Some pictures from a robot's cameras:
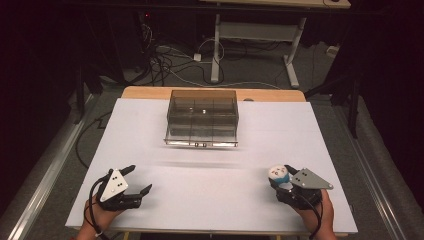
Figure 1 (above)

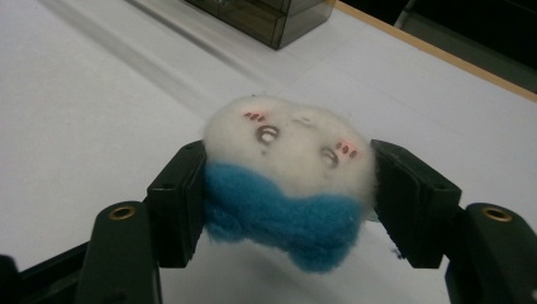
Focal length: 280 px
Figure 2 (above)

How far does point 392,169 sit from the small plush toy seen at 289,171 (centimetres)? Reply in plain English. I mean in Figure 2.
Going straight from the small plush toy seen at 289,171 to point 392,169 covers 3.2 cm.

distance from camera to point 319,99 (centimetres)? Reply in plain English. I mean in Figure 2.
Looking through the camera, point 319,99 is about 25.1 cm away.

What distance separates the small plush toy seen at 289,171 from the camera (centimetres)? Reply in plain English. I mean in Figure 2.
From the lens, the small plush toy seen at 289,171 is about 7.7 cm away.

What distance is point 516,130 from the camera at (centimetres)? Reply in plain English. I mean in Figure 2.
From where the picture was taken, point 516,130 is about 28.6 cm away.

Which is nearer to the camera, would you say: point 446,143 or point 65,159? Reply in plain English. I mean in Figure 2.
Comparing point 446,143 and point 65,159, the smaller distance from the camera belongs to point 65,159.

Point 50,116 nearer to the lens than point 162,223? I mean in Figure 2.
No.

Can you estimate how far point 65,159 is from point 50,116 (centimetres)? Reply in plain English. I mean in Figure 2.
In the real scene, point 50,116 and point 65,159 are separated by 4.0 cm, point to point.

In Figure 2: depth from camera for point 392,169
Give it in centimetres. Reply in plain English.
The camera is separated from point 392,169 by 8.2 cm.

